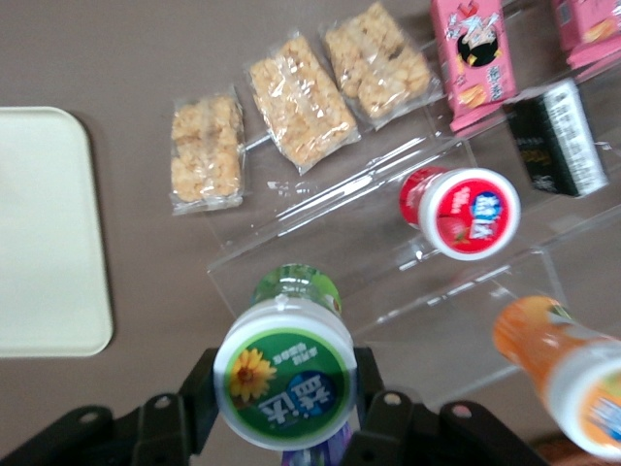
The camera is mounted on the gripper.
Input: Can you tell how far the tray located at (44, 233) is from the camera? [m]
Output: 0.396 meters
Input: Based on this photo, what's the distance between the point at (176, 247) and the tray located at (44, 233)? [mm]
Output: 142 millimeters
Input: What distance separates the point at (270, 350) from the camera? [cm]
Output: 13.2 centimeters
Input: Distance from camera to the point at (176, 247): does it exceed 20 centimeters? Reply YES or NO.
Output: YES
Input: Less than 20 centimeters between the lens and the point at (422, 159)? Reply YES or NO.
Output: NO
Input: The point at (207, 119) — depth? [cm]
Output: 34.3 centimeters
